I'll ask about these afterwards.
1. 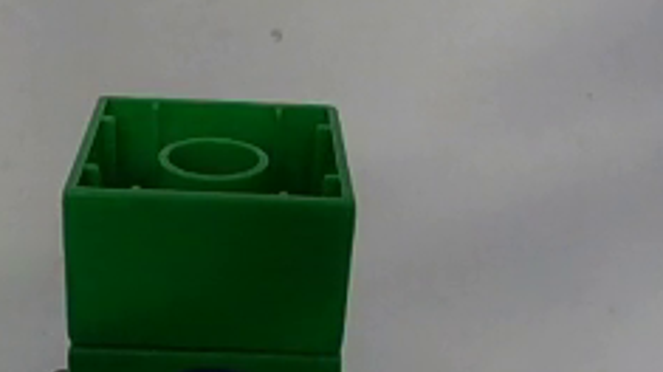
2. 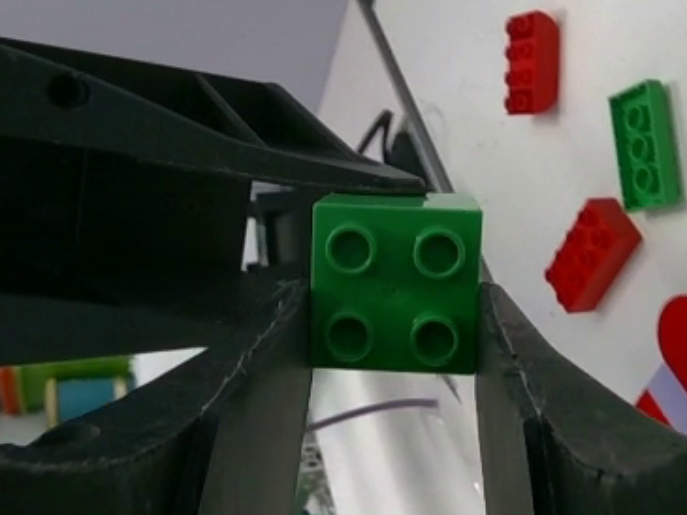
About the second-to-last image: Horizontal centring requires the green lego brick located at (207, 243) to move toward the right.
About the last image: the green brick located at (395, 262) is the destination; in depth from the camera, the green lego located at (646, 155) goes closer
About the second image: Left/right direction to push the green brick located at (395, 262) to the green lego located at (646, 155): right.
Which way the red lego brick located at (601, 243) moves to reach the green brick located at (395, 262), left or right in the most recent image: left.
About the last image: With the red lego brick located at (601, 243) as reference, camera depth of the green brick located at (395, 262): closer.
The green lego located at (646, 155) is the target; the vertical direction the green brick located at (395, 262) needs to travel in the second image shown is up.
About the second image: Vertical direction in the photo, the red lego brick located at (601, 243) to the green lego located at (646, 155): up.
